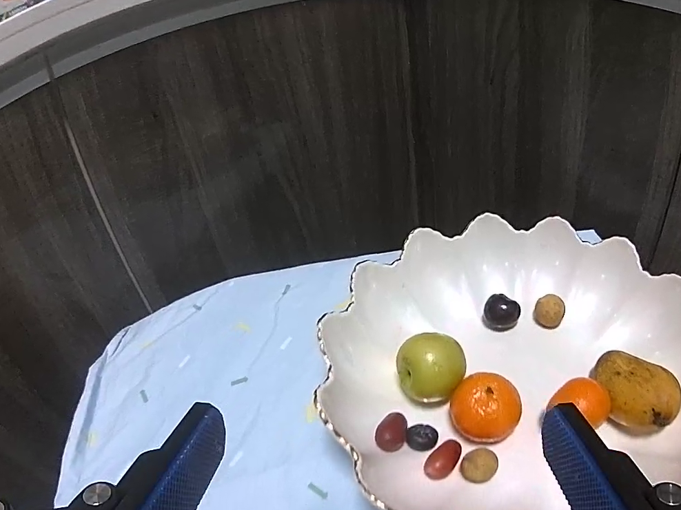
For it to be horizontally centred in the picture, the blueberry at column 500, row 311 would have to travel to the left.
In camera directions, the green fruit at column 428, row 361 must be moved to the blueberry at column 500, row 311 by 6.5 centimeters to the right, 3.0 centimeters up and 5.7 centimeters forward.
